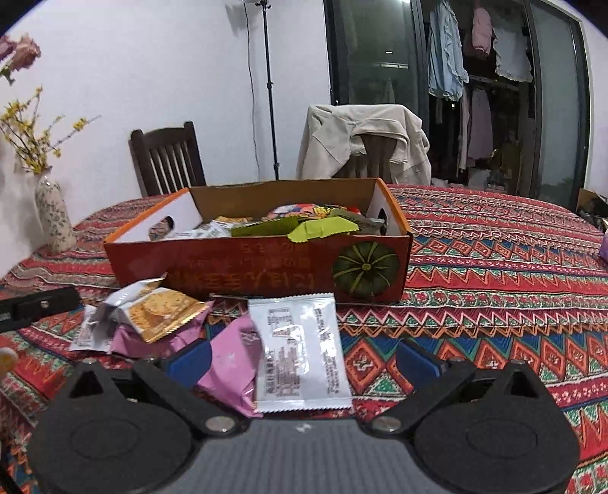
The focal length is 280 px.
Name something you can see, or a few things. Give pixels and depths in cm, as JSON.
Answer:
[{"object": "pink packet", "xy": [232, 361], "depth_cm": 18.4}, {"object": "orange-gold packet", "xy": [163, 312], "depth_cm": 21.4}, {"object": "red cardboard box", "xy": [266, 266], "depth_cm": 25.1}, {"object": "flat white packet", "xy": [300, 350], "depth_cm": 17.9}]

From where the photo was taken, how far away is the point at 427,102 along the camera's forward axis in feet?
5.186

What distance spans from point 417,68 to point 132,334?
7.159 ft

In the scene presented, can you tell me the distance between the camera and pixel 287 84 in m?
1.557

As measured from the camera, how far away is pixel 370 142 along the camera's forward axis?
109.3 centimetres

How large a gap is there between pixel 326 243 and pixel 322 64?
75.00 inches

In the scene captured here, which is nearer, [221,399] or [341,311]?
[221,399]

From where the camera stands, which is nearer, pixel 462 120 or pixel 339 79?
pixel 339 79

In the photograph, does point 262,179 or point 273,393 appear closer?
point 273,393

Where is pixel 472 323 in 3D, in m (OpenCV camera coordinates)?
(0.155, 0.045, 0.224)

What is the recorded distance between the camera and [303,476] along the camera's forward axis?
41 mm

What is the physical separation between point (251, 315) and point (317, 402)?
0.078m

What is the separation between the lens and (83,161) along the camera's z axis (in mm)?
593

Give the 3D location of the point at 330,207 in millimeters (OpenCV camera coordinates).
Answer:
(39, -102, 422)

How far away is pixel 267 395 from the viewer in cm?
15.7

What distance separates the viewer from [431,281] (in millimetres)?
286

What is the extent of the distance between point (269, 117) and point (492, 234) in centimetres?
167.8

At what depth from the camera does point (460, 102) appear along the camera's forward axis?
7.504 feet
